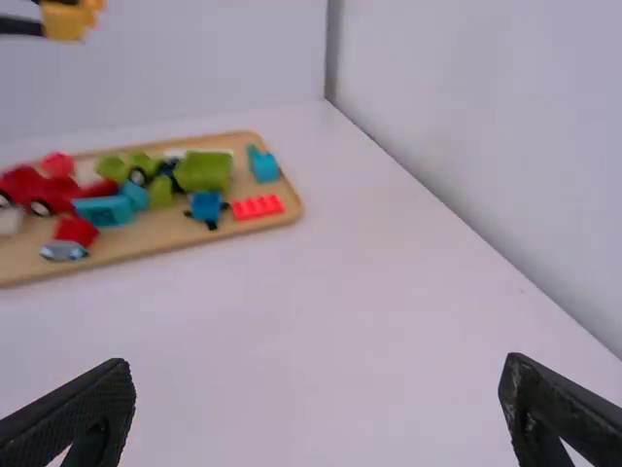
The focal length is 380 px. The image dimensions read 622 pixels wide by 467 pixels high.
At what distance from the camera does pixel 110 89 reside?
0.658 m

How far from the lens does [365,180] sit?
0.579 meters

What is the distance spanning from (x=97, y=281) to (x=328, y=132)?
465 mm

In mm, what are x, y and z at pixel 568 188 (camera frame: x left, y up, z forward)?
(-264, 51, 389)

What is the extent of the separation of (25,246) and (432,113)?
560mm

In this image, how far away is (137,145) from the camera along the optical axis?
63.7 cm

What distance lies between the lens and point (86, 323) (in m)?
0.365

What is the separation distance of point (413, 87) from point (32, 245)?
1.839 ft

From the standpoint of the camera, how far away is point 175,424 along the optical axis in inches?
11.60

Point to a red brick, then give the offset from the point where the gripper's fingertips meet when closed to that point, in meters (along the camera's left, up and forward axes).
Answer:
(258, 206), offset (0.071, 0.075, 0.401)

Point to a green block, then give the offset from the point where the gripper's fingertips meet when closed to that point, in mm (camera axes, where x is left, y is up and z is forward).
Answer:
[205, 172], offset (147, 124, 428)

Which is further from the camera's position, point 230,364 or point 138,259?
point 138,259

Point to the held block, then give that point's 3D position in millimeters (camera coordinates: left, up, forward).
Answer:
(67,21), at (175, 155, 270)

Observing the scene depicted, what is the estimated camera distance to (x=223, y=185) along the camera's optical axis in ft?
1.627

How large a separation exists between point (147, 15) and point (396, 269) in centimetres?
57.2

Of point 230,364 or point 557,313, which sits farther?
point 557,313

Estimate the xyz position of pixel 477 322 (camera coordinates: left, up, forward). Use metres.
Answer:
(-0.166, -0.085, 0.380)

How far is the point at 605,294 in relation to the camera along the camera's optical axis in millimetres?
375

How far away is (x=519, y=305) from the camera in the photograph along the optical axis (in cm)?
40.1

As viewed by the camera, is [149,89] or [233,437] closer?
[233,437]
